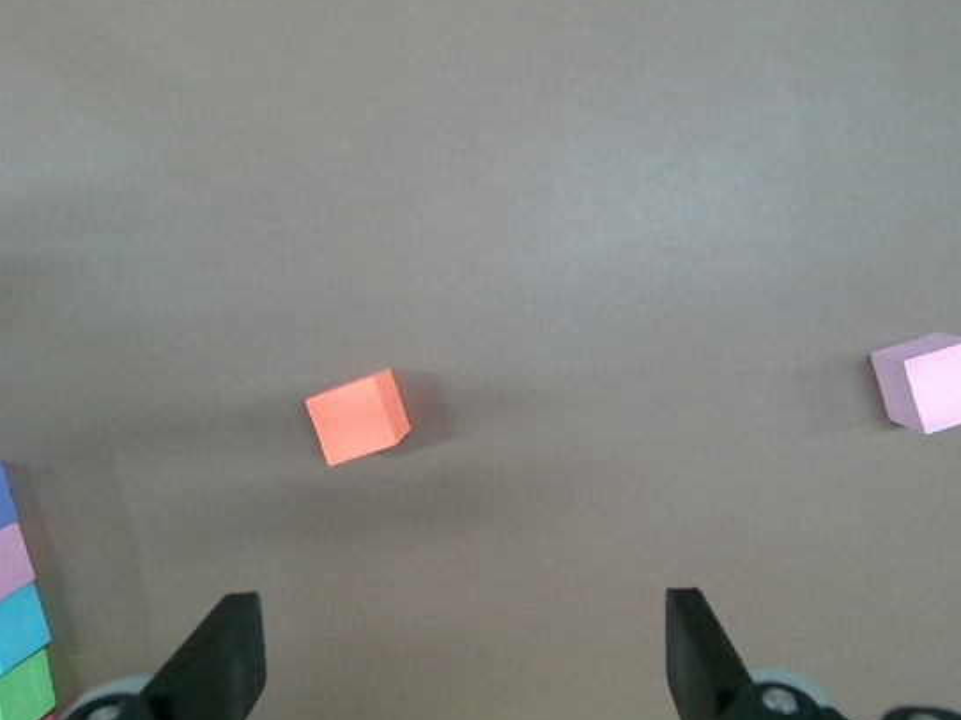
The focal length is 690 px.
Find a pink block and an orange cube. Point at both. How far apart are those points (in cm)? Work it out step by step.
Pink block: pixel (935, 381), depth ≈ 52.8 cm
Orange cube: pixel (360, 418), depth ≈ 56.1 cm
Offset in the image plane ≈ 45.4 cm
Depth offset = 56.1 - 52.8 = 3.3 cm
Total distance = √(offset in the image plane² + depth offset²) = √(45.4² + 3.3²) = 45.5 cm
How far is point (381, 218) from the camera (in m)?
0.603
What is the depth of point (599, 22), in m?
0.575
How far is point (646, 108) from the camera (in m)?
0.579
